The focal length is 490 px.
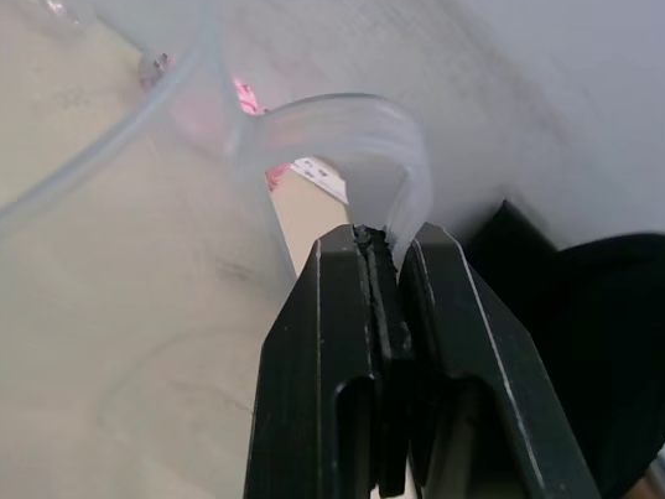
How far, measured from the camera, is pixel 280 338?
0.210 feet

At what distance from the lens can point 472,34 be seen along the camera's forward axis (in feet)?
2.167

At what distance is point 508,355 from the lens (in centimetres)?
6.1

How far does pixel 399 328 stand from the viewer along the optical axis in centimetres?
6.4

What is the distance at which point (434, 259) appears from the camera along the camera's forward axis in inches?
2.75

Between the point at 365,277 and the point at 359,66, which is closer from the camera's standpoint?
the point at 365,277

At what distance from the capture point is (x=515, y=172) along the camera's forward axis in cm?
82.3

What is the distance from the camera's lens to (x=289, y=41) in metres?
0.633

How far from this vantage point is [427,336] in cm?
6.1

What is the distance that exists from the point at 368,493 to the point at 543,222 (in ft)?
2.980

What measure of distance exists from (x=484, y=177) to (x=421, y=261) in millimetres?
808

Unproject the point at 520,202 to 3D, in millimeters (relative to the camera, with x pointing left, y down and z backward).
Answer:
(-333, -83, -855)

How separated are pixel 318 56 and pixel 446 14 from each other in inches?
6.90

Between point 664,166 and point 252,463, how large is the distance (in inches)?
38.41

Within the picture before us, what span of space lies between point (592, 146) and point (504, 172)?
0.152 m

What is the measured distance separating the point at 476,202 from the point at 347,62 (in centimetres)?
35.0

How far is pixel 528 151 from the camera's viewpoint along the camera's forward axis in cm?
80.2

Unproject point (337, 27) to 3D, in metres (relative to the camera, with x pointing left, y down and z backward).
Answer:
(-0.006, -0.283, -0.623)

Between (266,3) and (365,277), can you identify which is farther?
(266,3)

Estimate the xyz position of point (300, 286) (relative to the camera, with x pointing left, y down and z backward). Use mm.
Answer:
(5, 5, -69)
